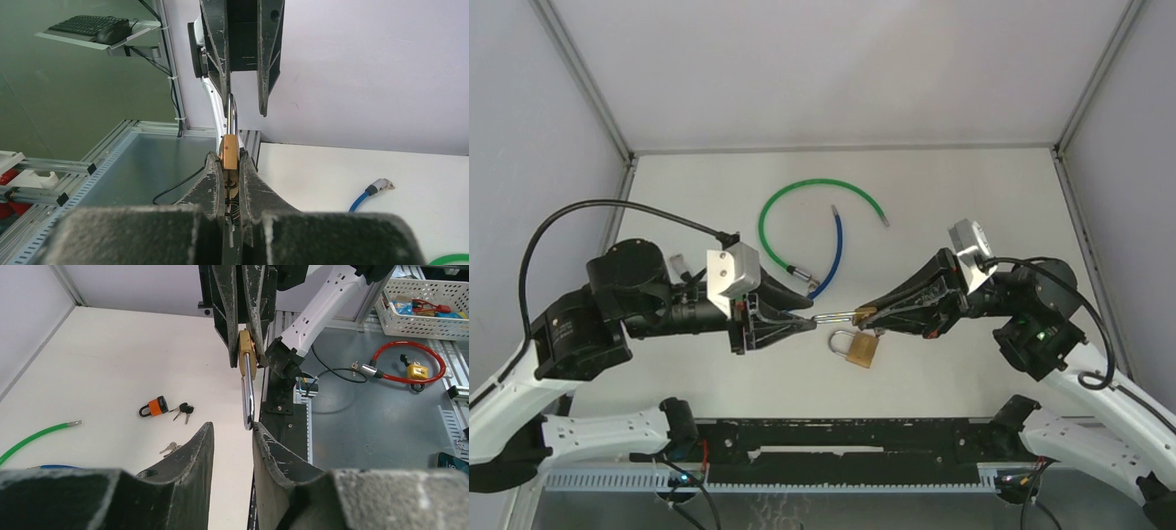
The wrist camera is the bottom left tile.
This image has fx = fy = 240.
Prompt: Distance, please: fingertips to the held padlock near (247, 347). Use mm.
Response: 59

